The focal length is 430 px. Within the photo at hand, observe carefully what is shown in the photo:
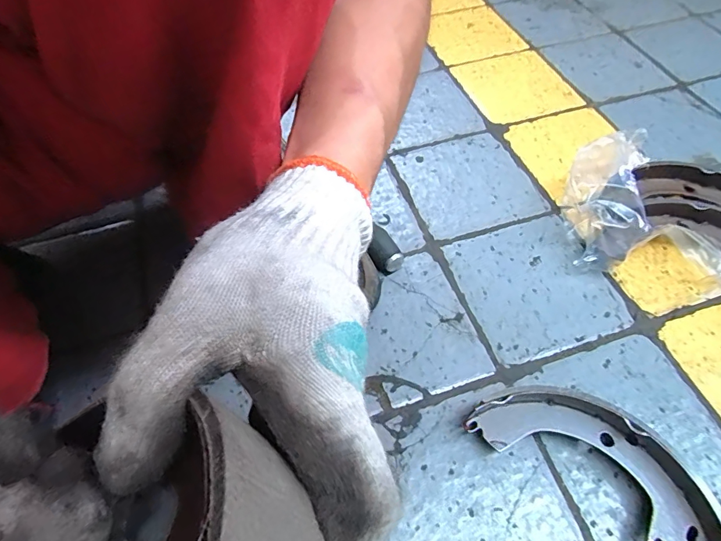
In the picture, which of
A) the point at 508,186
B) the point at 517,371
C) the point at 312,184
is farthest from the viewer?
the point at 508,186

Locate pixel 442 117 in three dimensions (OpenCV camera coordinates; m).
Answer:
(0.110, -0.207, 0.589)

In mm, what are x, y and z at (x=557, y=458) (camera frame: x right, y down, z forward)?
(159, 152, 356)

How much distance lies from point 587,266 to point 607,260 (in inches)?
0.77

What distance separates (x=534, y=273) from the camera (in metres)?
0.46

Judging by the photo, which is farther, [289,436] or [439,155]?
[439,155]

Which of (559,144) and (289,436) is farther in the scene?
(559,144)

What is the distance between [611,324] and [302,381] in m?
0.39

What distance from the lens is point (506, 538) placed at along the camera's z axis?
32.6cm

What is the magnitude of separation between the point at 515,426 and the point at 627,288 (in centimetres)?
21.0

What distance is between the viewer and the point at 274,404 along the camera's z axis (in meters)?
0.14

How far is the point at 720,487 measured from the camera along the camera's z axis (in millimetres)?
348

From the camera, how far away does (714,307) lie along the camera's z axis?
43.5 cm

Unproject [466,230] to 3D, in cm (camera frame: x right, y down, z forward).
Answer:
(11.7, -4.4, 48.6)

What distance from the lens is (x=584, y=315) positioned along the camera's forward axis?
429 mm

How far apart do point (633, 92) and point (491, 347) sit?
478 millimetres

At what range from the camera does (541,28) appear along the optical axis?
0.71 meters

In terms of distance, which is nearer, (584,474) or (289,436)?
(289,436)

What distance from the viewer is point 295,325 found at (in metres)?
0.15

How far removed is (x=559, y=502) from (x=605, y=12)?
771 mm

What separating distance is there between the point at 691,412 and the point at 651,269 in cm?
14.8

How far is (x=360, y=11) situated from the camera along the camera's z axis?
251mm

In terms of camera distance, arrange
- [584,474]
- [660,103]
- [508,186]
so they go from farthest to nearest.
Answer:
[660,103]
[508,186]
[584,474]
